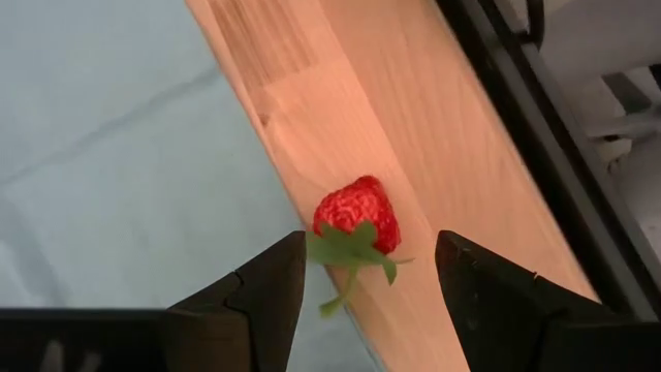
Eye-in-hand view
which nearer the pale wood tabletop at (413, 134) vs the bumpy red strawberry at (357, 218):
the bumpy red strawberry
the spot at (367, 137) distance from lens:
139mm
lens-to-smooth teal cloth at (114, 155) distance:
136mm
